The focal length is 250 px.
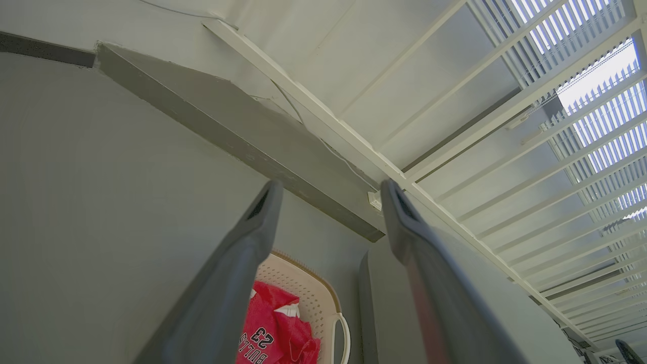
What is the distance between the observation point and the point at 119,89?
62.0 centimetres

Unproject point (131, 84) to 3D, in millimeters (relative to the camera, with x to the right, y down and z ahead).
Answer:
(-500, -233, 629)

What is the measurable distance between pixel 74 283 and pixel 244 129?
52.6 cm

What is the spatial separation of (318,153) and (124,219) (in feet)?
2.204

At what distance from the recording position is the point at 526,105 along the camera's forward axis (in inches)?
31.48

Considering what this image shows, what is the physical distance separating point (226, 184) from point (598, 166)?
1.481 meters

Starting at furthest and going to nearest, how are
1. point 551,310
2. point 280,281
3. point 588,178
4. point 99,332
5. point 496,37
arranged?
1. point 551,310
2. point 588,178
3. point 496,37
4. point 280,281
5. point 99,332

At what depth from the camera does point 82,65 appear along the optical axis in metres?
0.580

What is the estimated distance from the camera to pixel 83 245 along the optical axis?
0.399 meters

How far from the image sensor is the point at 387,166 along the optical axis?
949 millimetres

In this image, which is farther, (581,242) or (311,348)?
(581,242)

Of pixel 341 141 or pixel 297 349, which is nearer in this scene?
pixel 297 349

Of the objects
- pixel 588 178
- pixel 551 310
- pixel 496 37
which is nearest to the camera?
pixel 496 37

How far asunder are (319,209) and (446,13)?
0.700m

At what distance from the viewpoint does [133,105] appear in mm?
623

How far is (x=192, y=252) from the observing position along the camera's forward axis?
20.35 inches

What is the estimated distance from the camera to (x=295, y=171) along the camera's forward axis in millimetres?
822

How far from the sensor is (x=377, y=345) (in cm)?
57.1

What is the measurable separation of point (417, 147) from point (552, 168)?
53.7cm

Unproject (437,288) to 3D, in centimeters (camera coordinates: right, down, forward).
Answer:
(3.0, 3.0, 6.3)

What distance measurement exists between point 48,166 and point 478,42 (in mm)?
1241

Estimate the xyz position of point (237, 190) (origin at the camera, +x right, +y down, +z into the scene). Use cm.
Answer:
(-24.2, 4.7, 70.0)

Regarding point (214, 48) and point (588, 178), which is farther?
point (588, 178)
